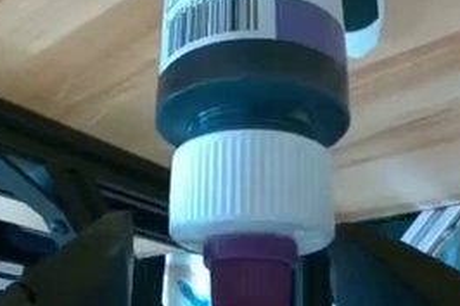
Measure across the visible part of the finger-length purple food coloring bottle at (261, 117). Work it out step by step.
Real size ≈ 3.3 cm
Edge pixels: (156, 117), (350, 117)
Size in the image = 350 - 156 = 194 px
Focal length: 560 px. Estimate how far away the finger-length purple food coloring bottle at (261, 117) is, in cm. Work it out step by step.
Distance = focal length × real size / size in the image = 560 × 3.3 / 194 = 9.5 cm
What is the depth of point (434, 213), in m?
0.370
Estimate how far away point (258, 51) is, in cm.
9.0
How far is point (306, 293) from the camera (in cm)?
39.8
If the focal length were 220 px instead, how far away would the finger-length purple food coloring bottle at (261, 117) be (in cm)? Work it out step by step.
Distance = focal length × real size / size in the image = 220 × 3.3 / 194 = 3.7 cm
